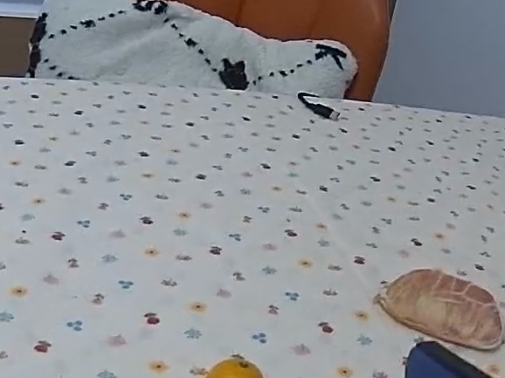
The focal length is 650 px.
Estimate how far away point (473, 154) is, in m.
0.57
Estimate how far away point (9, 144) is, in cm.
44.5
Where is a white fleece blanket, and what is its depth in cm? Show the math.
Position in the image: (93, 33)
Opposite edges: (34, 29), (351, 51)
Size in the image = √((351 − 34)² + (51 − 29)²) = 318 px
True size ≈ 47.0 cm
Depth = focal length × true size / size in the image = 650 × 47.0 / 318 = 96.1 cm
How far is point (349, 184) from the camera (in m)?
0.48
